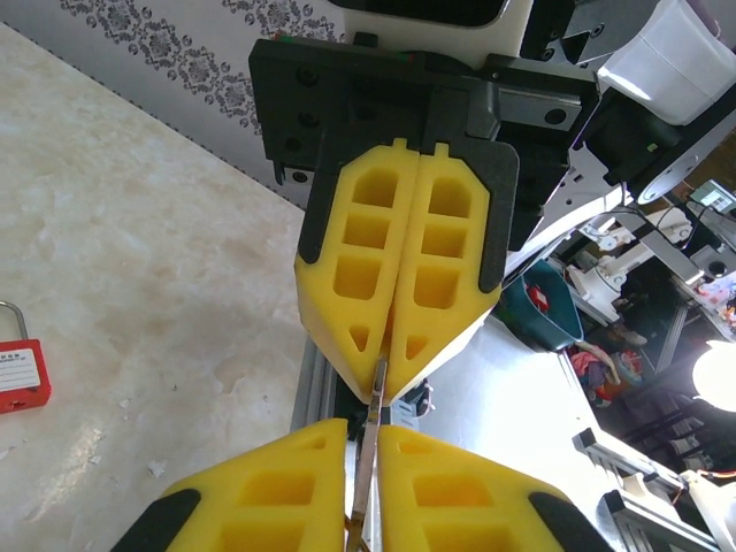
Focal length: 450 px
Out of the spot at pixel (282, 441) and the spot at pixel (653, 317), closest to the camera is the spot at pixel (282, 441).
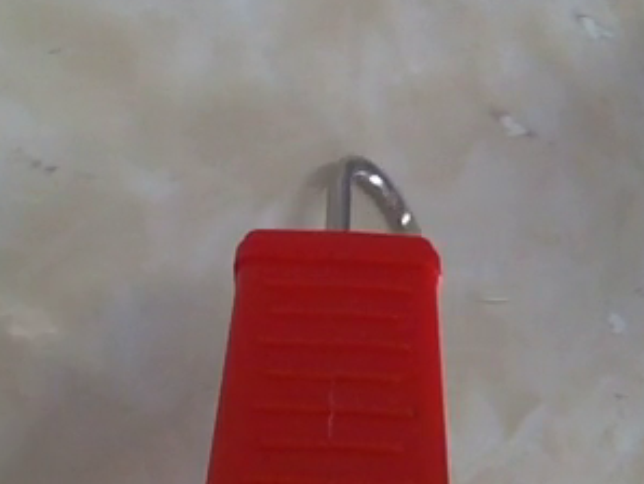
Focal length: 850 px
Out of the spot at pixel (428, 264) and the spot at pixel (128, 357), closest to the camera is the spot at pixel (428, 264).
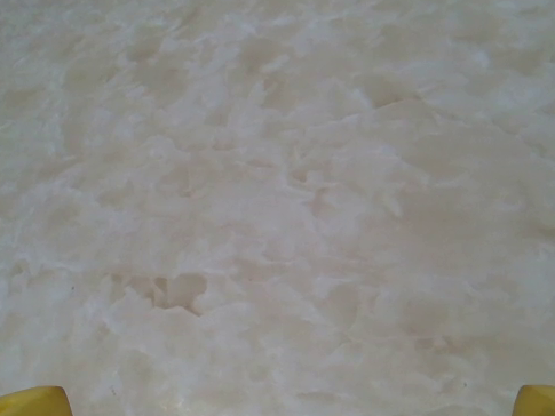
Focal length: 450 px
Out of the spot at pixel (222, 239) and the spot at pixel (28, 12), closest to the camera is the spot at pixel (222, 239).
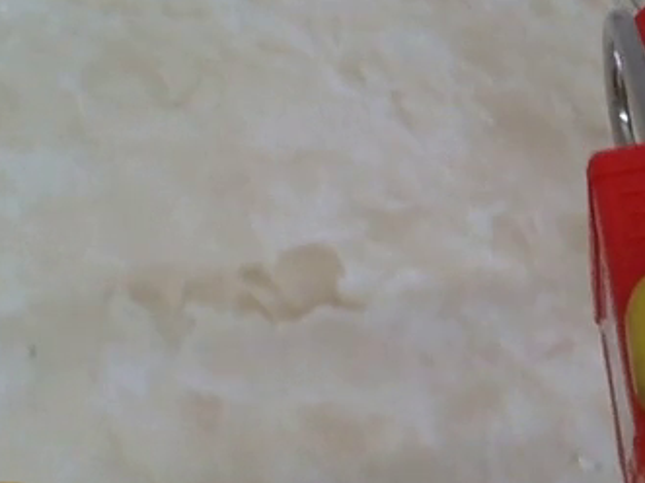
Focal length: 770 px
Out of the spot at pixel (355, 34) and the spot at pixel (36, 160), closest to the camera is the spot at pixel (36, 160).
